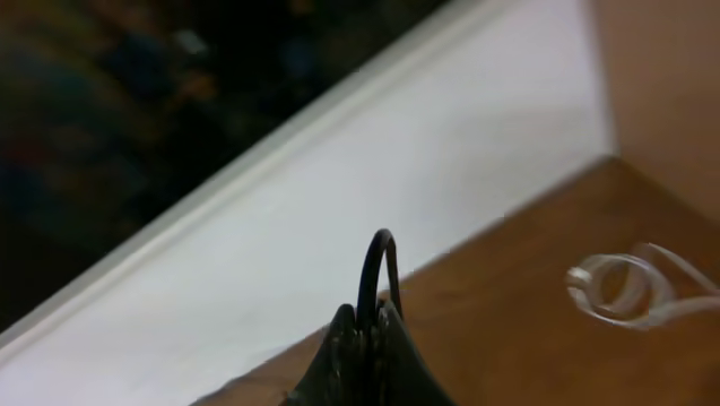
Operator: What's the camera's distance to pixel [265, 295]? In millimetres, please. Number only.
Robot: 650
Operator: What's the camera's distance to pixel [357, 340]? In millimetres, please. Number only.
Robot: 73
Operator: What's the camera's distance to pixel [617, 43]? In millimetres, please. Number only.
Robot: 490
